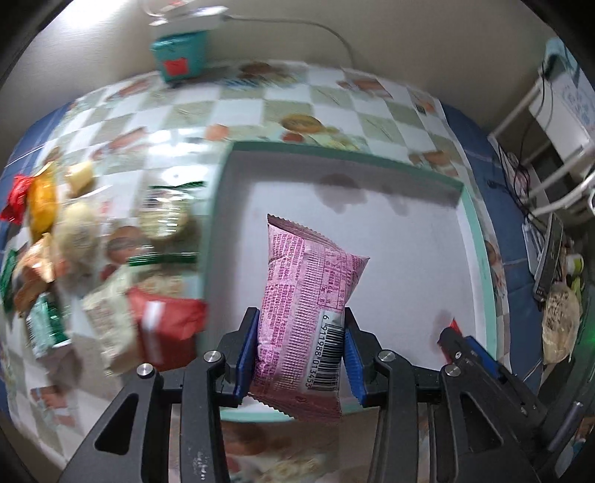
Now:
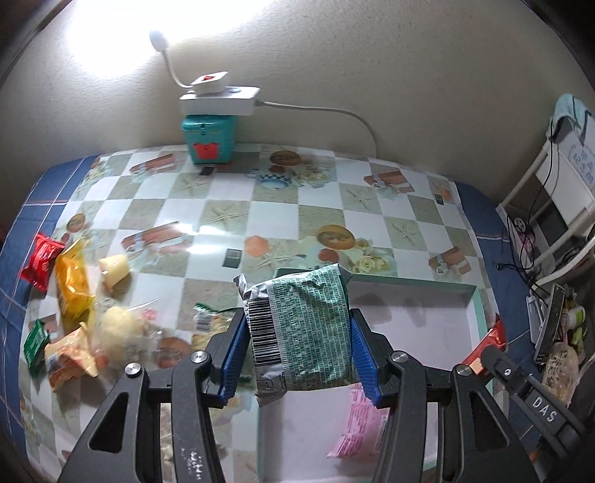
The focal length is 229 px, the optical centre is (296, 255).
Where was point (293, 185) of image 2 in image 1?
[261, 87]
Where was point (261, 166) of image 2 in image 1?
[229, 75]
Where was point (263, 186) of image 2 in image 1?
[230, 88]
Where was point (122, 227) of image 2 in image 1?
[91, 144]
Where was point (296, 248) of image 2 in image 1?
[259, 132]
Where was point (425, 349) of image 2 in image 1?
[410, 240]
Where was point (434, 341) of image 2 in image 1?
[420, 233]
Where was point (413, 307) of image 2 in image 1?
[392, 195]
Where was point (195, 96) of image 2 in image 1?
[165, 21]
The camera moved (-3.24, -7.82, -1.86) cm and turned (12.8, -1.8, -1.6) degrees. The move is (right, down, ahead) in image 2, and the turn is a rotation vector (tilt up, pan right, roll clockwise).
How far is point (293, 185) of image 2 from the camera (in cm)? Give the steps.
In image 1: (261, 87)
Lens distortion: too large to triangulate
Estimated depth ≈ 33.4 cm
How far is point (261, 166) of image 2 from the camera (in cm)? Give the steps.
In image 1: (229, 75)
Lens distortion: too large to triangulate
Estimated depth ≈ 35.0 cm
